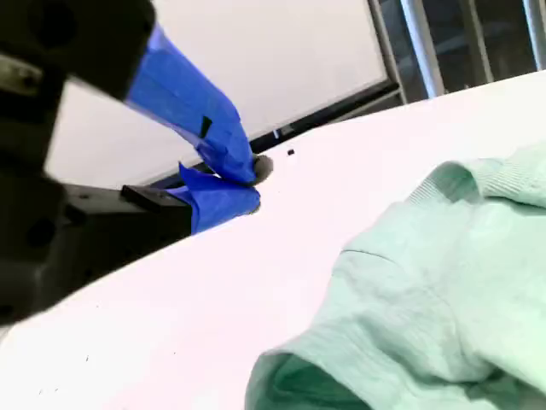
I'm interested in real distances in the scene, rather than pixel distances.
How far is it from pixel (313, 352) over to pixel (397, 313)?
28 millimetres.
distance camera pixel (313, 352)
94 millimetres.
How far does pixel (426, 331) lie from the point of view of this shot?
99 millimetres.
